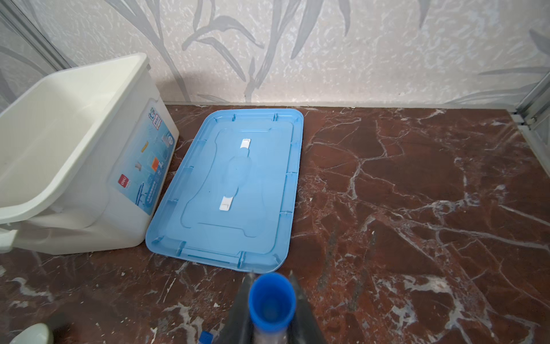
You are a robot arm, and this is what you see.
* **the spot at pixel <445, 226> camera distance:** 276 millimetres
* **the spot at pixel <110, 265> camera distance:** 329 millimetres
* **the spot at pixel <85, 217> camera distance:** 240 millimetres
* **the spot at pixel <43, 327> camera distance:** 268 millimetres
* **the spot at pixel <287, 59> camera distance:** 447 millimetres
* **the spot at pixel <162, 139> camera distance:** 408 millimetres
